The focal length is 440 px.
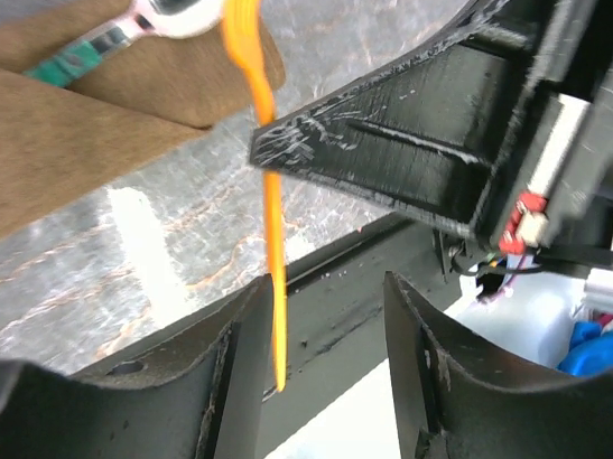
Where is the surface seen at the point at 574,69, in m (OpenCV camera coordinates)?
(0.081, -0.048, 0.126)

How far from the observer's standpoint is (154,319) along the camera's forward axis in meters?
0.28

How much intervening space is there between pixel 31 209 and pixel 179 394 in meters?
0.20

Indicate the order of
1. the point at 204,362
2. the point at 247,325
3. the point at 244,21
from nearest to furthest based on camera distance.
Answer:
the point at 204,362 → the point at 247,325 → the point at 244,21

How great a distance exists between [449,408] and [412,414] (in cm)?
3.3

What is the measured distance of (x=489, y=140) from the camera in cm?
13.9

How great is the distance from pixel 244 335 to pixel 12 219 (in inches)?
6.68

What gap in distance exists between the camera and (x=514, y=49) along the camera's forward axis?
12.9cm

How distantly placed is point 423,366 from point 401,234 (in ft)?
1.13

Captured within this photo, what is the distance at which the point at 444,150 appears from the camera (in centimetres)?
14.3

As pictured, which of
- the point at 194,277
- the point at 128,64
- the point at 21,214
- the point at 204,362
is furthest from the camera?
the point at 194,277

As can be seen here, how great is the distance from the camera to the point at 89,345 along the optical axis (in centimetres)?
26.1

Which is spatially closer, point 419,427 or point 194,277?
point 419,427

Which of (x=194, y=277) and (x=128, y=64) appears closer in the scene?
(x=128, y=64)

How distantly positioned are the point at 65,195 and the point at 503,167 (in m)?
0.20

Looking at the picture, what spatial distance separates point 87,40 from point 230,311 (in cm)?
18.8

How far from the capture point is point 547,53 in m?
0.12

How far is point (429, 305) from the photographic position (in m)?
0.11

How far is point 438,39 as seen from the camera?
0.435ft

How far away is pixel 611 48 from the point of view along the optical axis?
0.12 metres

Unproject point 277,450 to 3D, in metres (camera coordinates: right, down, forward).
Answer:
(-0.023, 0.178, 0.352)

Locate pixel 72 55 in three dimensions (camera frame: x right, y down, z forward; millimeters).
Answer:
(-115, -86, 222)

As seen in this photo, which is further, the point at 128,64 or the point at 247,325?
the point at 128,64
